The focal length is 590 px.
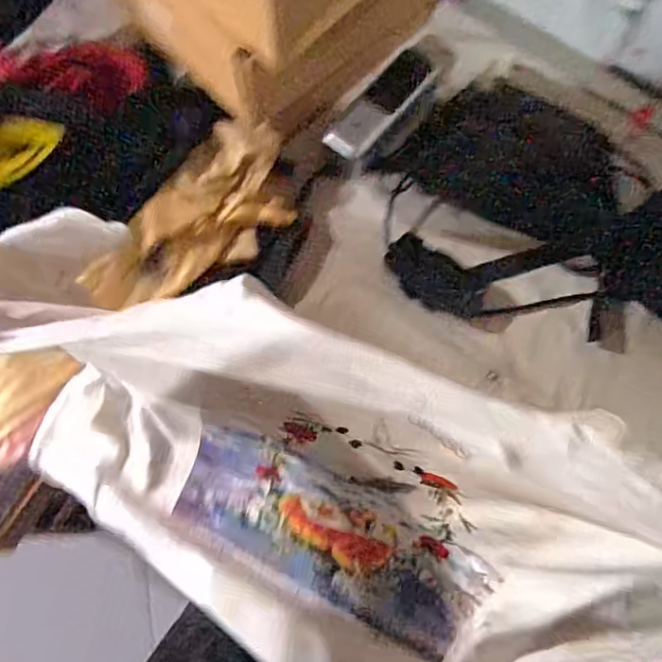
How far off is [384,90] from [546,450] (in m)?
0.449

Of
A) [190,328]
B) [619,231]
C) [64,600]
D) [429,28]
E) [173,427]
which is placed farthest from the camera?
[64,600]

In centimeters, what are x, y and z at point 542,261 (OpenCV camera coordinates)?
(22.4, -7.3, 62.6)

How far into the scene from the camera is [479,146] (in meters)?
0.640

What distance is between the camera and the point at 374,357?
0.353 meters

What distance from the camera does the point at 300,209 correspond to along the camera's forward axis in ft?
2.082

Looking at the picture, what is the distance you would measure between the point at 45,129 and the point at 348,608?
1.774ft

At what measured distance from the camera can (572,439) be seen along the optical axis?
1.064ft

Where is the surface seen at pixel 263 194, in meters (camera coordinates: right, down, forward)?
(-0.071, -0.141, 0.618)

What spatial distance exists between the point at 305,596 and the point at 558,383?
0.324 meters

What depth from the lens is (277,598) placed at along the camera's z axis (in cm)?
53.8

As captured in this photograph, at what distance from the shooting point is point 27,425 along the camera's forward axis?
0.548m

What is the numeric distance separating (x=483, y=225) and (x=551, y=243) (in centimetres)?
7.3

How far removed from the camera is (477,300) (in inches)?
24.46

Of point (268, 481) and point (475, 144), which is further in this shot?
point (475, 144)

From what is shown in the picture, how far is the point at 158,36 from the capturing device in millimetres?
599

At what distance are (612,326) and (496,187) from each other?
19.0 cm

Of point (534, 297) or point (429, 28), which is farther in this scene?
point (429, 28)

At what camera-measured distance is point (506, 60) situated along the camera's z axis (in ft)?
2.310

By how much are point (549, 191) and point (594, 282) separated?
0.106 metres

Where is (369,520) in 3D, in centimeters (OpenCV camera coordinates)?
(3.3, 16.6, 50.9)

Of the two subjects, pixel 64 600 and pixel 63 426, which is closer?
pixel 63 426

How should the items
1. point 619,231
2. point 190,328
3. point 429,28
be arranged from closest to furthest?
point 190,328 → point 619,231 → point 429,28
